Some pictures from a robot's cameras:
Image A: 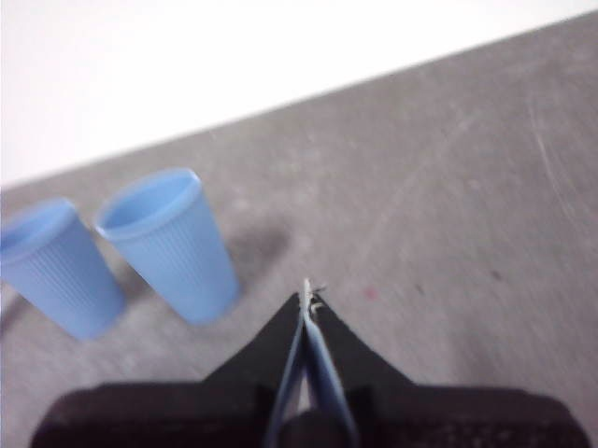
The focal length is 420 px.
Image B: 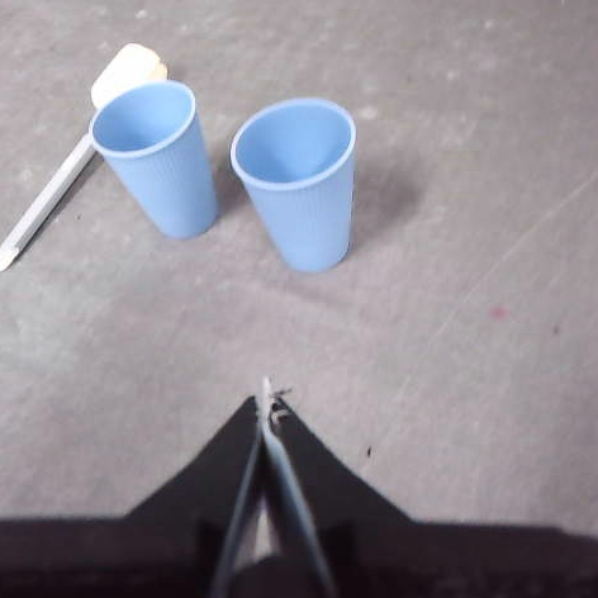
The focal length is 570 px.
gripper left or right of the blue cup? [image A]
right
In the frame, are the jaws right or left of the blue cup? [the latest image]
right
